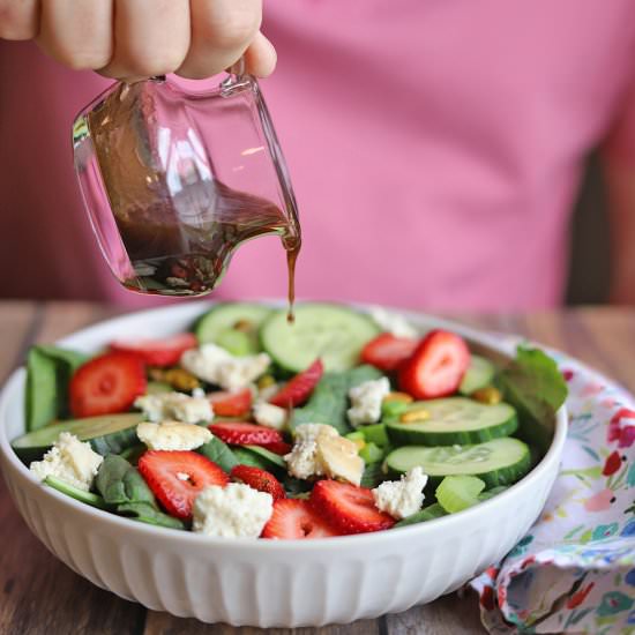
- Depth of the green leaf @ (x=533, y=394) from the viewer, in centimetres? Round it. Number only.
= 52
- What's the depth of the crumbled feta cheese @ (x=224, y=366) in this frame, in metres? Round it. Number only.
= 0.53
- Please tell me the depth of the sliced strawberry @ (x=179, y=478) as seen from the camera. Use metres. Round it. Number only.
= 0.45
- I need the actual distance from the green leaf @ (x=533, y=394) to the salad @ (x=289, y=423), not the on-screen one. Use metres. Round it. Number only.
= 0.09
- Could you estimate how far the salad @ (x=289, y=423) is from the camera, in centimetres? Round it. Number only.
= 50
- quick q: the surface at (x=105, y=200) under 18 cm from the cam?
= No.
